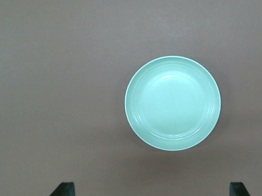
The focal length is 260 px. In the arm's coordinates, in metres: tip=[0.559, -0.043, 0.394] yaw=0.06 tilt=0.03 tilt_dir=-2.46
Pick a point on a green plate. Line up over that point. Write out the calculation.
Green plate: pixel (173, 102)
Going straight down, the gripper lands at: (169, 98)
Error right in the picture ~ 0.007 m
Error up in the picture ~ -0.009 m
Picture right, in the arm's axes = (cos(yaw), sin(yaw)) = (cos(0.06), sin(0.06)) = (0.998, 0.060)
Picture up, in the arm's axes = (-sin(yaw), cos(yaw)) = (-0.060, 0.998)
Move = error right * picture right + error up * picture up = 0.007 * (0.998, 0.060) + (-0.009) * (-0.060, 0.998) = (0.008, -0.009) m
Goal = tip + move = (0.559, -0.043) + (0.008, -0.009) = (0.567, -0.052) m
Length of the move = sqrt(0.008**2 + (-0.009)**2) = 0.012 m
Lined up to begin with (within 0.02 m)? 0.012 < 0.02, so yes
